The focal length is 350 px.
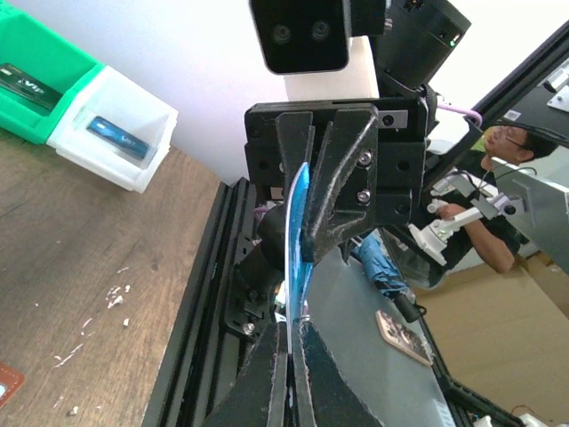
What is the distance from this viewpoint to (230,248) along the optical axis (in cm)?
53.8

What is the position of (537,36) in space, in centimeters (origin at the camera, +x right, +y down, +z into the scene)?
(46.0, -33.1, 63.6)

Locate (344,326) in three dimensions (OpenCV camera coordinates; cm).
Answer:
(9.8, 19.2, 60.7)

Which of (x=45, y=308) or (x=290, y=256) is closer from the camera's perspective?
(x=290, y=256)

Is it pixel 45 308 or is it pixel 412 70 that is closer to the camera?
pixel 412 70

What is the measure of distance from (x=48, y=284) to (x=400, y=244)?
4.131ft

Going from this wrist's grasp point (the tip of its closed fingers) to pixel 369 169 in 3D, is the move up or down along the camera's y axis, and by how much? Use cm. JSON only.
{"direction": "up", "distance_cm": 5.8}

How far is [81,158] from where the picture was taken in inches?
16.68

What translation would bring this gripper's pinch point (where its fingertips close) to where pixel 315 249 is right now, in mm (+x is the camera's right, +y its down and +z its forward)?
(9, -23, 33)

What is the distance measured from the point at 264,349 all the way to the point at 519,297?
206.2 centimetres

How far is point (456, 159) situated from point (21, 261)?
544 millimetres

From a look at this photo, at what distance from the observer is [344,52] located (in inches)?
6.38

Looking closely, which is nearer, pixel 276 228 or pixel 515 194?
pixel 276 228

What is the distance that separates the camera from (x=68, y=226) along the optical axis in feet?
1.232

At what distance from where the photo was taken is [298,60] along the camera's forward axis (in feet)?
0.543

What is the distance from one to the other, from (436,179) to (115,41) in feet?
1.979

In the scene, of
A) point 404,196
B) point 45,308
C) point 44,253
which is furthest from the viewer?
point 44,253

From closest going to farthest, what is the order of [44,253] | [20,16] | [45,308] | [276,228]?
[45,308]
[44,253]
[276,228]
[20,16]

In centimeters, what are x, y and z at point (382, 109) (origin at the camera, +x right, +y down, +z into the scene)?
(5.0, -5.7, 18.5)

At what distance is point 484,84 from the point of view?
68.0 cm

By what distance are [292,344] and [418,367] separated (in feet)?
2.344

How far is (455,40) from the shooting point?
0.225 m

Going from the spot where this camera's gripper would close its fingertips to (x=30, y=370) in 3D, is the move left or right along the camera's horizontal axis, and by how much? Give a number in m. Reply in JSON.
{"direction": "left", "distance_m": 0.197}

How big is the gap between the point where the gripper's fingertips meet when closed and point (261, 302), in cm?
39.7

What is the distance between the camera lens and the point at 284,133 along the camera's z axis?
0.166 metres

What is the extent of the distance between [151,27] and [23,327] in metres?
0.541

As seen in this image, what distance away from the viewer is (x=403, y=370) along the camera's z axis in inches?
25.16
